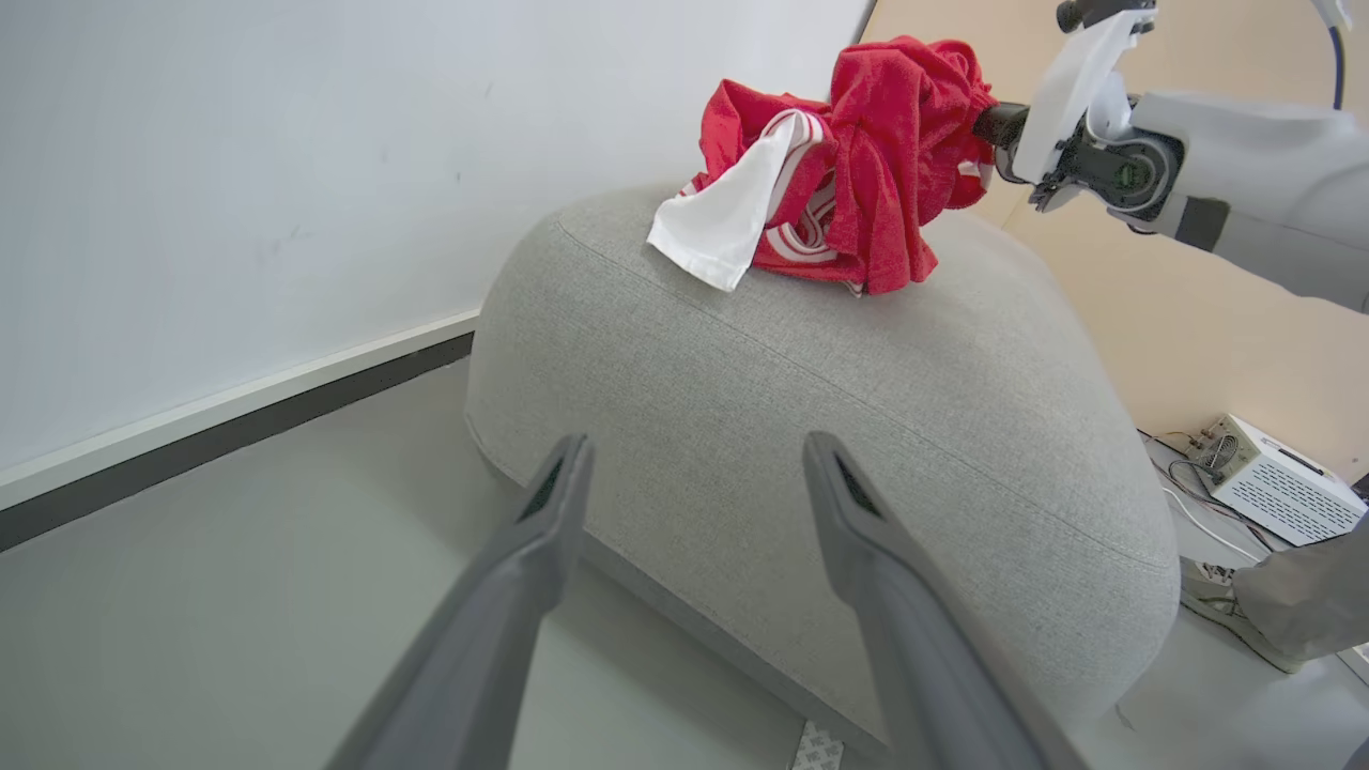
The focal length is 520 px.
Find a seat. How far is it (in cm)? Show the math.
Location: (856, 428)
Edges: (545, 218), (1156, 654)
Span in the image = sqrt((1156 - 545)^2 + (654 - 218)^2) = 751 px
True span: about 51.4 cm
Depth = focal length * true span / span in the image = 520 * 51.4 / 751 = 35.6 cm
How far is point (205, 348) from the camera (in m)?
0.434
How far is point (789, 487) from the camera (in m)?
0.342
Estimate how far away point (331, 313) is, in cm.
52.6
